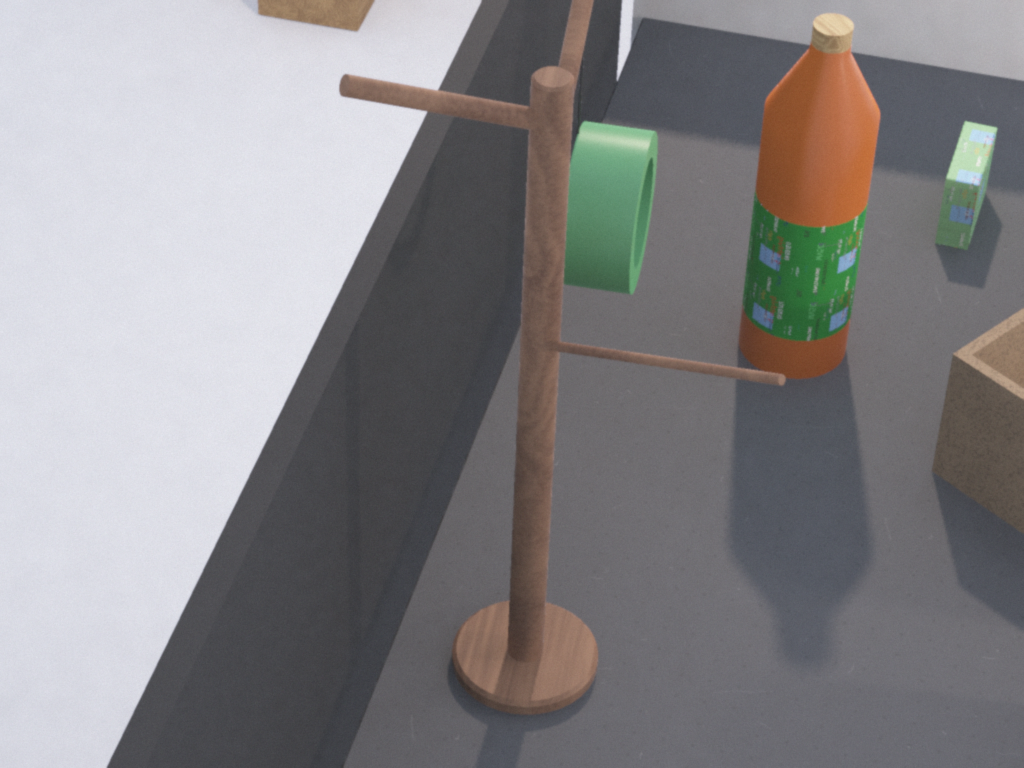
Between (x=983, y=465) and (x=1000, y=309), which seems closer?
(x=983, y=465)

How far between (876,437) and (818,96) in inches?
11.24

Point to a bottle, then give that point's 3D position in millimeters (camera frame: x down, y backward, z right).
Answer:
(809, 209), at (-133, -2043, 228)

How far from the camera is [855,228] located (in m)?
2.07

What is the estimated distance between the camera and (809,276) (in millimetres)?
2085

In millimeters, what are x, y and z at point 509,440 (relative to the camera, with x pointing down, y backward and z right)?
(44, -2089, -2)

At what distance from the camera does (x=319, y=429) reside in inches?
66.41

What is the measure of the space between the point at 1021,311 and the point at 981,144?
11.37 inches

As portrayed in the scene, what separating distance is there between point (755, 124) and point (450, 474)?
1.608 feet

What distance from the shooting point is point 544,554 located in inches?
72.00

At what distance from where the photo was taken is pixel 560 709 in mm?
1880

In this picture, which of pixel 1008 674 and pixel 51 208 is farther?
pixel 51 208

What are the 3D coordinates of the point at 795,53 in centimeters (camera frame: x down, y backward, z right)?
(-31.0, -250.6, 26.6)

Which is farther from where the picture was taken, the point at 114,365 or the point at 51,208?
the point at 51,208

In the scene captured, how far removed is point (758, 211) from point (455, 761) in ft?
1.69

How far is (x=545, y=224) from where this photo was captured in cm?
163.5

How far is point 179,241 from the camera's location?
3735 millimetres

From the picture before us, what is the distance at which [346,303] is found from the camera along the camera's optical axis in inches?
68.67
